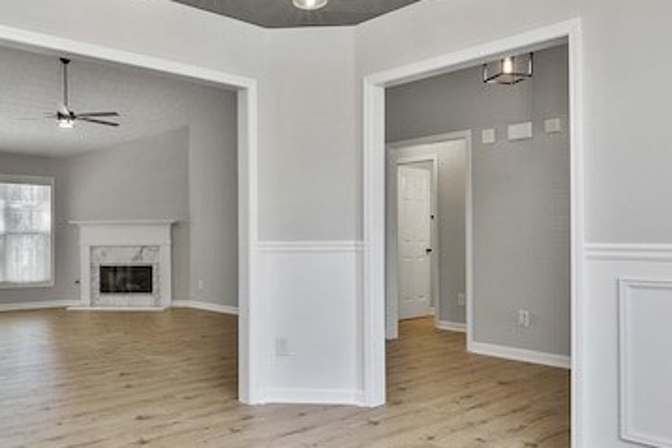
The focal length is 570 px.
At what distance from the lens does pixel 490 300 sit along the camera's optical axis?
5.37 metres

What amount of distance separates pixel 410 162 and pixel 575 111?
15.4 feet

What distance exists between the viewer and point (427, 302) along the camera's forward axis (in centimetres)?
783

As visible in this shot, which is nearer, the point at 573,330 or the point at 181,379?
the point at 573,330

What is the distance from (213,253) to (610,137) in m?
6.71

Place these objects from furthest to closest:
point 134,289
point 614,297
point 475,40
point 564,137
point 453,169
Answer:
point 134,289 → point 453,169 → point 564,137 → point 475,40 → point 614,297

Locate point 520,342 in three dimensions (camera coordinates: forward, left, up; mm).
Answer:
(5149, -1603, -1048)

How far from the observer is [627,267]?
2639 millimetres

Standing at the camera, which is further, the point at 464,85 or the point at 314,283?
the point at 464,85

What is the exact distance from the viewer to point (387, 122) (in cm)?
623

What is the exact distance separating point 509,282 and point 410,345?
1150 millimetres

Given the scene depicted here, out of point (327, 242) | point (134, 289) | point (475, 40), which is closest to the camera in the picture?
point (475, 40)

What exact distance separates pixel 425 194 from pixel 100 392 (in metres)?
5.19

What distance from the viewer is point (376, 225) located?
3696 millimetres

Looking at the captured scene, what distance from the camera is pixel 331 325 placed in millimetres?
3728

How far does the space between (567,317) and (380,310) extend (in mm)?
1928

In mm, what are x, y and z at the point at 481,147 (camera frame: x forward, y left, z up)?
(5499, -1336, 711)

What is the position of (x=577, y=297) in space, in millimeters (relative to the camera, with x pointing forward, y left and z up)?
(2780, -1118, -348)

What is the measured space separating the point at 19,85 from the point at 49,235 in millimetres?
4331

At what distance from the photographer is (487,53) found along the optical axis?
122 inches

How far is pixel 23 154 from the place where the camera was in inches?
364

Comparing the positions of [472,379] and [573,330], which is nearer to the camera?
[573,330]

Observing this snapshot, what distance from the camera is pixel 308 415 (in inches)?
135
